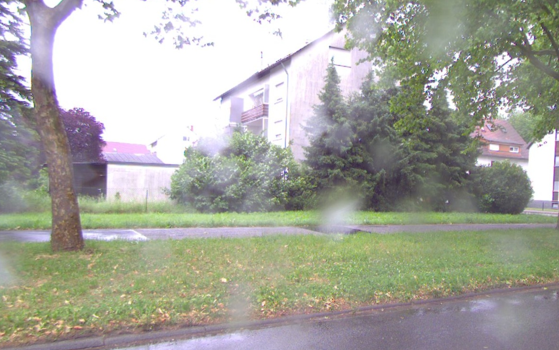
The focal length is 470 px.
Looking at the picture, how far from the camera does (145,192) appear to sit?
27876 mm

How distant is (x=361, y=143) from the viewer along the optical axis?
100 feet

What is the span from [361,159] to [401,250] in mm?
21177

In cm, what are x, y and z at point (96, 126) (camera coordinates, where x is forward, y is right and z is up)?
(5079, -1889, 477)

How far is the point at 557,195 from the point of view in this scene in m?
15.5

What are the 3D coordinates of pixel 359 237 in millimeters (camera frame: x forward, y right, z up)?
(11084, 1921, -1440)

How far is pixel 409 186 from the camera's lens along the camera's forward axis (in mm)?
31514

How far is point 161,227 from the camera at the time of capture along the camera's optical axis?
12.9 m

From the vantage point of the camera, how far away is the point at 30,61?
7.94 metres

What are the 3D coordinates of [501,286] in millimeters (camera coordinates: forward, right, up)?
(7488, 3683, -1773)

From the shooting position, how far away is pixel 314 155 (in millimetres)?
30048

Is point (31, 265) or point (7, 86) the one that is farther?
point (7, 86)

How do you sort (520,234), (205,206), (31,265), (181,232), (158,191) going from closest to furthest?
1. (31,265)
2. (181,232)
3. (520,234)
4. (205,206)
5. (158,191)

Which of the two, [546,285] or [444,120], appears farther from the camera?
[444,120]

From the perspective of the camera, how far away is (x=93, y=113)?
178 ft

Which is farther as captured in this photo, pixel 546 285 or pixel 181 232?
pixel 181 232

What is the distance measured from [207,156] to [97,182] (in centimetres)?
667

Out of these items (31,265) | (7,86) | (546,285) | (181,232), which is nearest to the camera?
(31,265)

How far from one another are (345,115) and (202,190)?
35.6 ft

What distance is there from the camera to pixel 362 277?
703cm

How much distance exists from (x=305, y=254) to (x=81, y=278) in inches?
159

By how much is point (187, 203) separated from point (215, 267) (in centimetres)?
1748

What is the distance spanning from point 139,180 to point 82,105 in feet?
99.5
